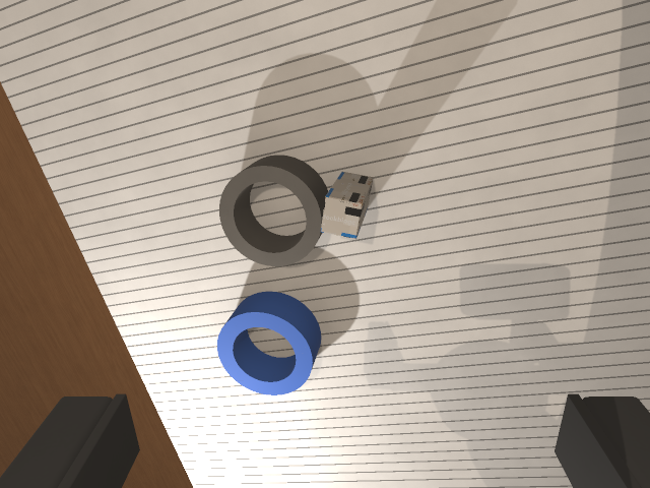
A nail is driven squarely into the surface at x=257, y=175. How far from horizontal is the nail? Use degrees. 90
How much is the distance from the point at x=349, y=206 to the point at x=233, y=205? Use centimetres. 13.2
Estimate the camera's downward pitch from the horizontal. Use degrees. 64
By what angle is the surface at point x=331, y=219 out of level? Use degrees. 0
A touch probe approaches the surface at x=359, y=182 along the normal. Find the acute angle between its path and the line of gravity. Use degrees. 90
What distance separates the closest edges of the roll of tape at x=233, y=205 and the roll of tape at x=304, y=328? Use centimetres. 5.9
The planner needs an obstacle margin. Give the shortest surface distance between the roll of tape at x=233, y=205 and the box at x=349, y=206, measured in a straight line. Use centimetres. 0.7
